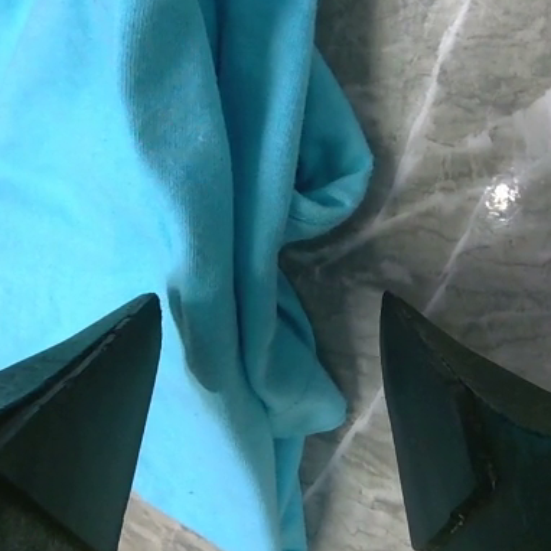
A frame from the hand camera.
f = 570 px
Is the cloth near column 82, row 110 positioned less than 5.6 cm from the arm's fingertips? True or false? false
